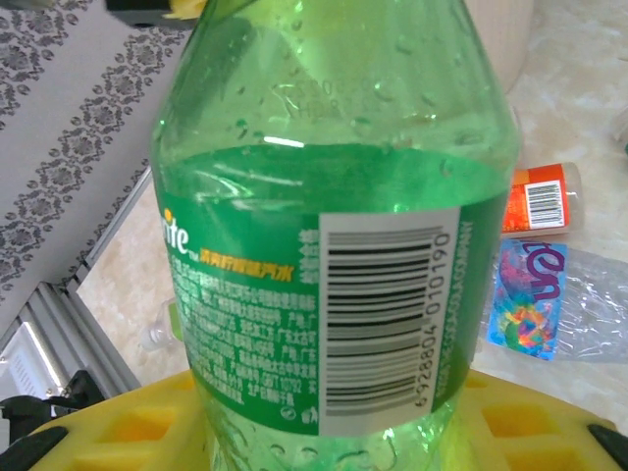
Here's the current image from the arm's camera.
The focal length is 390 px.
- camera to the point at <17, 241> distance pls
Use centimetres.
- ~61.2 centimetres
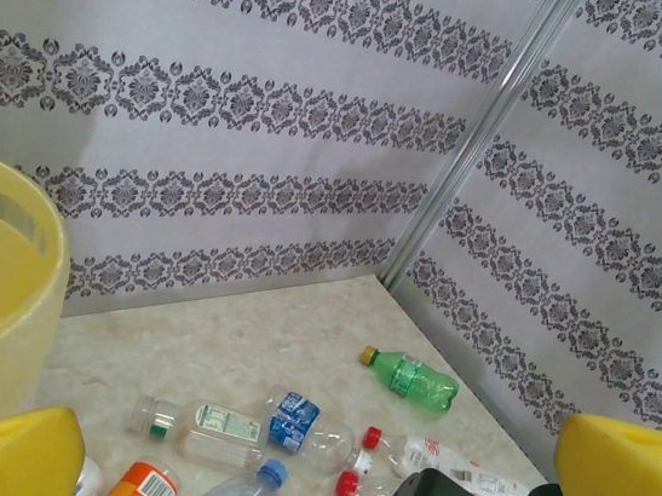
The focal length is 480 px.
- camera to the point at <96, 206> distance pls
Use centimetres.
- ~55.9 centimetres
